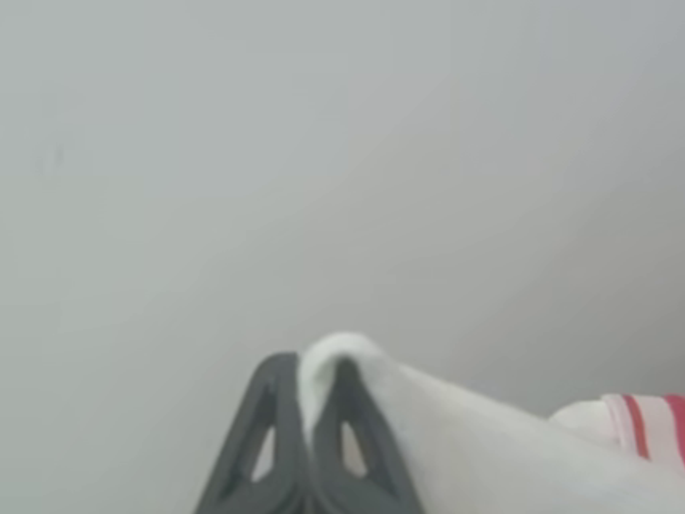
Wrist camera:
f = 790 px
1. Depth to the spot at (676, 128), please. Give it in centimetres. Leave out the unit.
58.1
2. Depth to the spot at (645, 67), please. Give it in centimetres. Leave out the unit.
56.2
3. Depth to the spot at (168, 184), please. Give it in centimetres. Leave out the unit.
48.9
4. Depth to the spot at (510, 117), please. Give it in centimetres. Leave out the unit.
54.2
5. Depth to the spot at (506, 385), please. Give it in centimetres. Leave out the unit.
59.7
